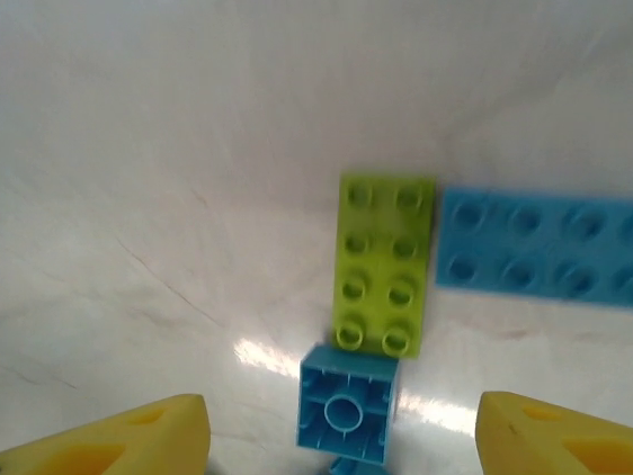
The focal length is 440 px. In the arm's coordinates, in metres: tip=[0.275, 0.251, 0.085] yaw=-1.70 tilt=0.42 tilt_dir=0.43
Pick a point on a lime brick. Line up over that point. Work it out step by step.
Lime brick: pixel (388, 261)
Spot straight below the gripper: (381, 330)
Gap right in the picture: about 0.003 m
Gap up in the picture: about 0.025 m
Picture right, in the arm's axes = (cos(yaw), sin(yaw)) = (cos(-1.70), sin(-1.70)) = (-0.129, -0.992)
Picture up, in the arm's axes = (-sin(yaw), cos(yaw)) = (0.992, -0.129)
Move = gap right * picture right + gap up * picture up = 0.003 * (-0.129, -0.992) + 0.025 * (0.992, -0.129) = (0.024, -0.006) m
Target = tip + move = (0.275, 0.251) + (0.024, -0.006) = (0.299, 0.245) m
Distance to move = sqrt(0.024^2 + (-0.006)^2) = 0.025 m
Already lined up (within 0.02 m)? 0.025 >= 0.02, so no
